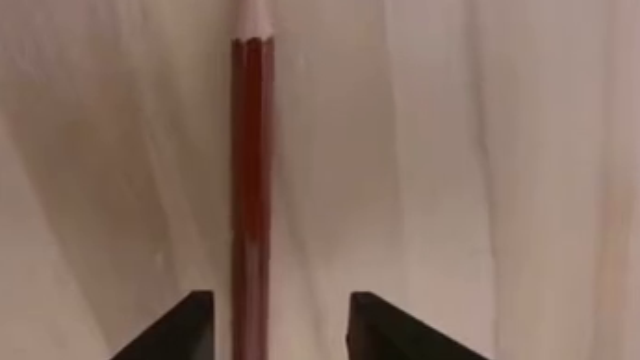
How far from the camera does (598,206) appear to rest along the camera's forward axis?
5.26 inches

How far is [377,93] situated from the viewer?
117 millimetres

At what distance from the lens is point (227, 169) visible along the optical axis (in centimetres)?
11.7

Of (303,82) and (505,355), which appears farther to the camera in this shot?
(505,355)

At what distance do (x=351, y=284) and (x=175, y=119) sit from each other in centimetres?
5.1

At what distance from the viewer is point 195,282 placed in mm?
123

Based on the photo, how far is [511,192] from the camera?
0.129 meters

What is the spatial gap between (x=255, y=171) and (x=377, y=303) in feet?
0.109

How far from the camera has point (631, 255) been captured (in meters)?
0.139

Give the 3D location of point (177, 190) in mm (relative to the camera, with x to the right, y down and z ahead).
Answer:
(-28, 2, 116)

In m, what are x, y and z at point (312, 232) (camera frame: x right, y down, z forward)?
(-0.002, 0.011, 0.124)

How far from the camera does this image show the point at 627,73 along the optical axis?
12.5cm

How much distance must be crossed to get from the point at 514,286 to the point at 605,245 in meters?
0.020

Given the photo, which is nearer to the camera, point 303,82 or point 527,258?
point 303,82

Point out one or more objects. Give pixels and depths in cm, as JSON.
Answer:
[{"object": "red pencil", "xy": [249, 190], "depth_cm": 11.5}]

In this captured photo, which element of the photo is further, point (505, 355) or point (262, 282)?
point (505, 355)

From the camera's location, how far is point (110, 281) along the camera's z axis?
4.72 inches

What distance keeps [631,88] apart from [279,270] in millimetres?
77
